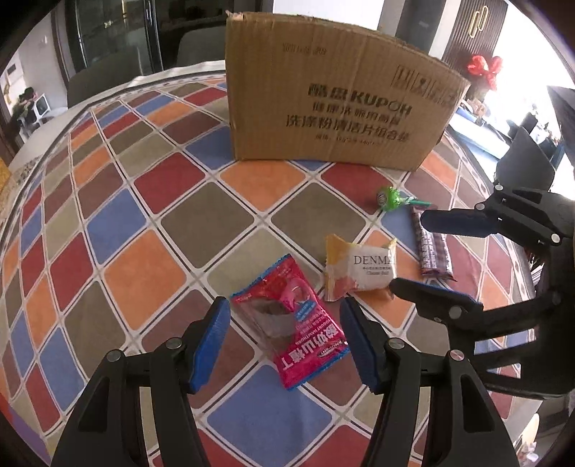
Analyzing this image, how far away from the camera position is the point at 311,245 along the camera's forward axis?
183 millimetres

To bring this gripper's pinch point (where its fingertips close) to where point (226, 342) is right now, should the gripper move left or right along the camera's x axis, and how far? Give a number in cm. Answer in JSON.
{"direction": "left", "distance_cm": 4.1}

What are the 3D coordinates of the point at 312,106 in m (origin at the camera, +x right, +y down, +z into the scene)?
(0.024, -0.120, 0.163)

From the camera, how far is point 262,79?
13.7 cm

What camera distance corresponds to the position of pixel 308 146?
208mm

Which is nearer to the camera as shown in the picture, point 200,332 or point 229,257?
point 200,332

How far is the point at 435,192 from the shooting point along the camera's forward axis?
0.23 m

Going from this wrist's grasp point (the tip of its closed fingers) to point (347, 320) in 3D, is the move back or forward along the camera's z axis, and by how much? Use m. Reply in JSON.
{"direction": "back", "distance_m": 0.029}

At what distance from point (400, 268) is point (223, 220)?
6.42 inches

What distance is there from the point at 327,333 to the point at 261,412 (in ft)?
0.24

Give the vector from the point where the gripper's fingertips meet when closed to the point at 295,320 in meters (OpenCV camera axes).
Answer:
(0.007, 0.015, 0.007)

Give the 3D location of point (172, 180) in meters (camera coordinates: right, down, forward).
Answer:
(-0.119, -0.068, 0.205)

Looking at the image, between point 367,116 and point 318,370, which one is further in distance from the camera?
point 367,116

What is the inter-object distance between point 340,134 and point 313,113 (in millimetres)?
37

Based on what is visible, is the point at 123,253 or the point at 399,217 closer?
the point at 123,253

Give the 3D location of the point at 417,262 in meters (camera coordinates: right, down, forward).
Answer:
(0.125, 0.017, 0.183)

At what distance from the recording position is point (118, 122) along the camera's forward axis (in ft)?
0.89

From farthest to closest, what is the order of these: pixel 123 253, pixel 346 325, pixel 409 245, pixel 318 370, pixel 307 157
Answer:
pixel 307 157, pixel 409 245, pixel 123 253, pixel 318 370, pixel 346 325

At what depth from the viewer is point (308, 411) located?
0.399 feet

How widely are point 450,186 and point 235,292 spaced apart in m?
0.31

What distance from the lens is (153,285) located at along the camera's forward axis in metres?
0.15

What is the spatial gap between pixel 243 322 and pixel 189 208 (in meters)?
0.11

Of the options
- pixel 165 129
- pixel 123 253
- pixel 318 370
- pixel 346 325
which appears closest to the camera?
pixel 346 325

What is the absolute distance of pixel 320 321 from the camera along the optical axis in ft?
0.45

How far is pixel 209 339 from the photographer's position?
82 mm

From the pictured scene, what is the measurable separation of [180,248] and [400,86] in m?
0.24

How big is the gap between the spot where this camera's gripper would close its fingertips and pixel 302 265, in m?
0.05
